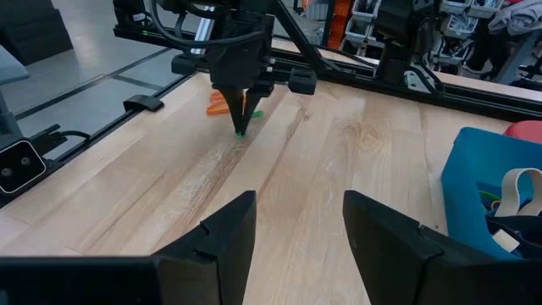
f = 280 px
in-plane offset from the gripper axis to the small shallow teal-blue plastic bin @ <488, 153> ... 25.4 cm right, 6.1 cm down
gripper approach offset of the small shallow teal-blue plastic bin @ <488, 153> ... 21.8 cm
